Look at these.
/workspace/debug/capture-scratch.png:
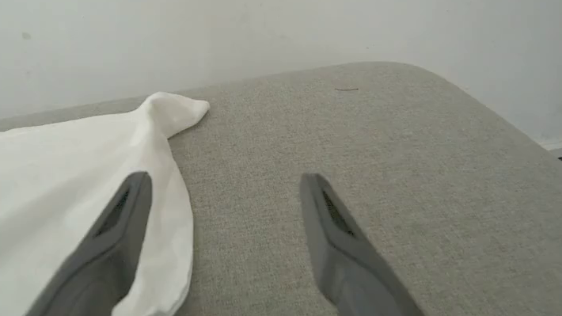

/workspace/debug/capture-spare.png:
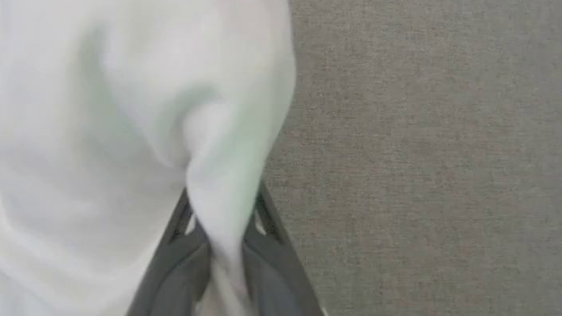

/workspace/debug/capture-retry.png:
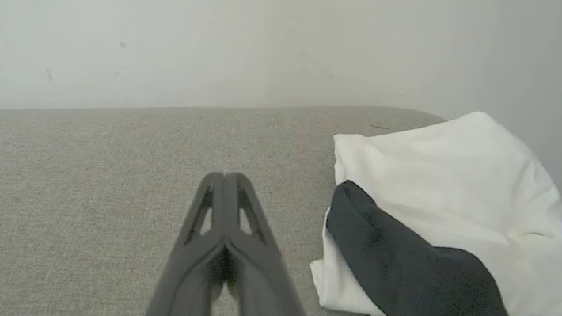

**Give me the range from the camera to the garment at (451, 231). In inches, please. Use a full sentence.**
In this image, the depth of the garment at (451, 231) is roughly 10.3 in.

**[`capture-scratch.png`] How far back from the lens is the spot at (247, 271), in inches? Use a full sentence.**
The distance from the camera to the spot at (247, 271) is 7.7 in.

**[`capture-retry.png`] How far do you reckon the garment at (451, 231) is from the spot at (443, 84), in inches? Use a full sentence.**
A straight line from the garment at (451, 231) to the spot at (443, 84) would be 17.1 in long.

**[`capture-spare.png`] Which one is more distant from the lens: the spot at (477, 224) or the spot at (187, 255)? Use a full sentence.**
Of the spot at (477, 224) and the spot at (187, 255), the more remote from the camera is the spot at (477, 224).

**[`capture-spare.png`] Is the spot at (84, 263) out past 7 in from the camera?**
no

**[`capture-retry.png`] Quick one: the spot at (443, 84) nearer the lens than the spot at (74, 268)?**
no

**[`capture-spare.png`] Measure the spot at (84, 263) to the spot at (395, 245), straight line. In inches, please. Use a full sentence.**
The estimated distance from the spot at (395, 245) to the spot at (84, 263) is 5.6 in.

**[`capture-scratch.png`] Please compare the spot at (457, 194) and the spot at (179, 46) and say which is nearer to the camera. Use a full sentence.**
From the camera's viewpoint, the closer of the spot at (457, 194) and the spot at (179, 46) is the spot at (457, 194).

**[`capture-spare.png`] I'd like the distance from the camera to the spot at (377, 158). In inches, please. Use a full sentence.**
As far as I can tell, the spot at (377, 158) is 8.0 in from the camera.

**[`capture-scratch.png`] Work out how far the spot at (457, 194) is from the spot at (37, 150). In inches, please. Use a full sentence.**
Between the spot at (457, 194) and the spot at (37, 150), the distance is 11.7 in.

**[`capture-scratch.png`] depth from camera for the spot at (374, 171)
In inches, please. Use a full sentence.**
The distance from the camera to the spot at (374, 171) is 10.5 in.

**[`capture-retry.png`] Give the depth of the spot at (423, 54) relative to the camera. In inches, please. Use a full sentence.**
Measured from the camera, the spot at (423, 54) is 23.8 in away.

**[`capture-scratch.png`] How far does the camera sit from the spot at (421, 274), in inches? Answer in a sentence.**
The distance from the camera to the spot at (421, 274) comes out to 8.0 in.

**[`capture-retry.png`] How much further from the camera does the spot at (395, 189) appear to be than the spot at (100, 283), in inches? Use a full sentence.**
Taking the spot at (100, 283) as the reference, the spot at (395, 189) is farther away by 2.4 in.

